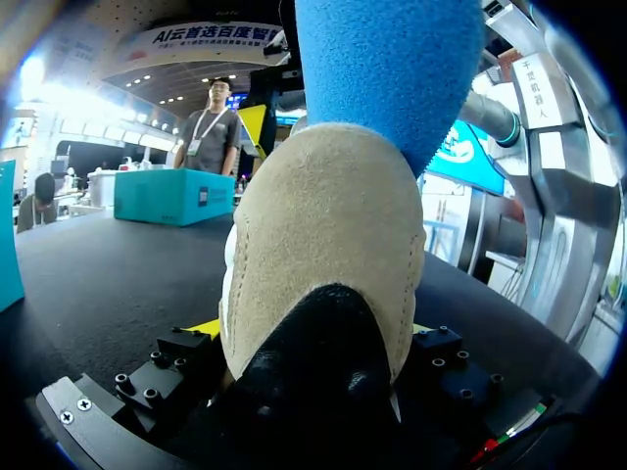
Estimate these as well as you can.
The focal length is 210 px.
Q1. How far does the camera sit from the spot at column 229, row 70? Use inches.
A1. About 179.2 inches from the camera.

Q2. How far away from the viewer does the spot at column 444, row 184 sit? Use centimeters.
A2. 314.5 centimeters from the camera.

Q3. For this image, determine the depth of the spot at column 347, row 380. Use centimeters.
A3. 4.5 centimeters from the camera.

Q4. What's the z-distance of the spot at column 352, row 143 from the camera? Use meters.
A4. I'd say 0.060 meters.

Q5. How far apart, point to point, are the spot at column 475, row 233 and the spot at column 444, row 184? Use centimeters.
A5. I get 207.7 centimeters.

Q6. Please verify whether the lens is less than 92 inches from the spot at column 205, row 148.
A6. Yes.

